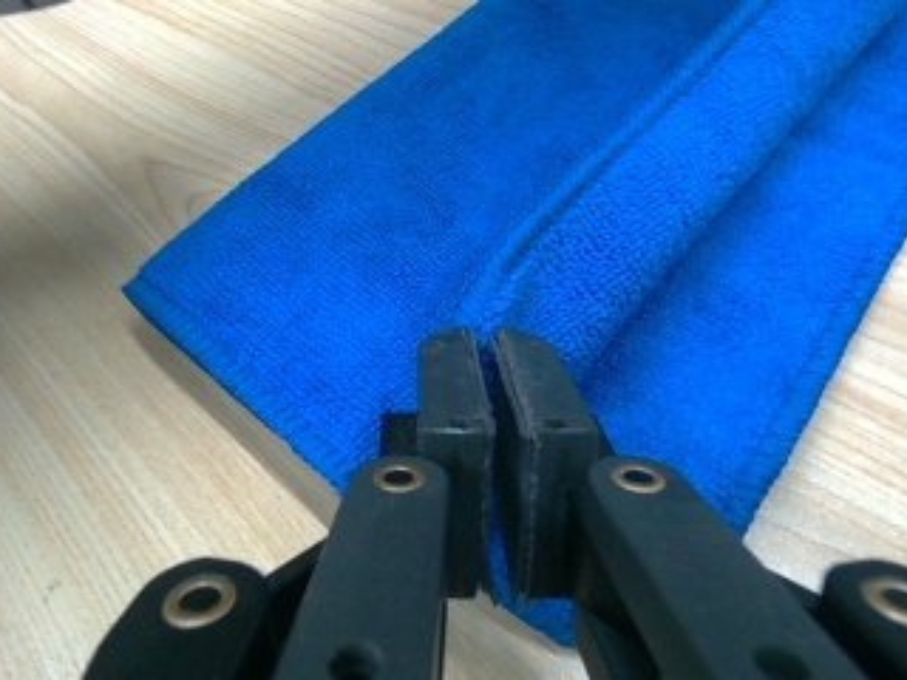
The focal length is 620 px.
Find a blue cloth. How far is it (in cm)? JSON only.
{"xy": [624, 177], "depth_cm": 13.8}
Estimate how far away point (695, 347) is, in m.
0.128
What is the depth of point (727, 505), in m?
0.105
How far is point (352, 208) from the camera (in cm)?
17.1
